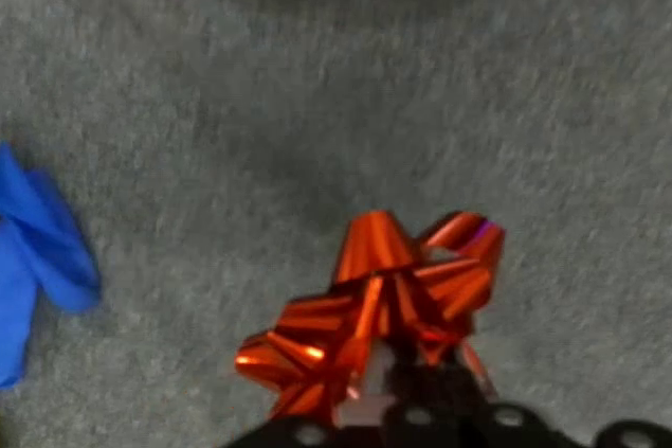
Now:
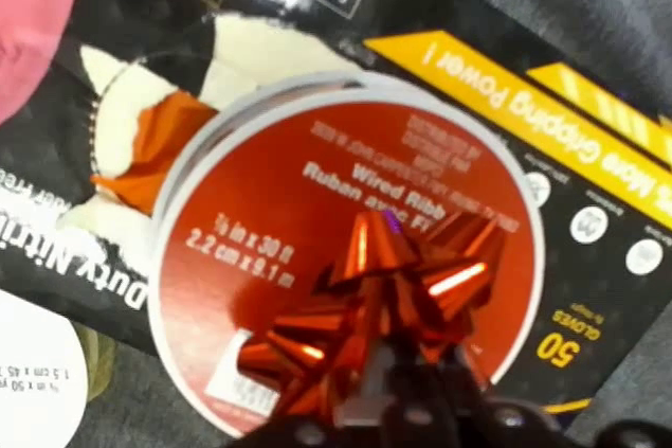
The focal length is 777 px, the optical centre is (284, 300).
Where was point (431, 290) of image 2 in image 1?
moved
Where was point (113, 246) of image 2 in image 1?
out of view
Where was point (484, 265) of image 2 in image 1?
moved
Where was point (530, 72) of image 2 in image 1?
out of view
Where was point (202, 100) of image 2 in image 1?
out of view
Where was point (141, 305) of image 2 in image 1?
out of view
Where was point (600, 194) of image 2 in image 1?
out of view
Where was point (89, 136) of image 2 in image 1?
out of view
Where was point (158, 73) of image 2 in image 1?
out of view
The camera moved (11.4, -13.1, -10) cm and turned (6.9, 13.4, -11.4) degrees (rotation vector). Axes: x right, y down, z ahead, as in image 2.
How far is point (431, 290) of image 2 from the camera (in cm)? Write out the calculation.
Same point in image 1: it moved, so can't triangulate
Estimated depth: about 16.2 cm
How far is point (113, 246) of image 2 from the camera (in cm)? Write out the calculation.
Same point in image 1: out of view, so can't triangulate
Estimated depth: about 21.4 cm
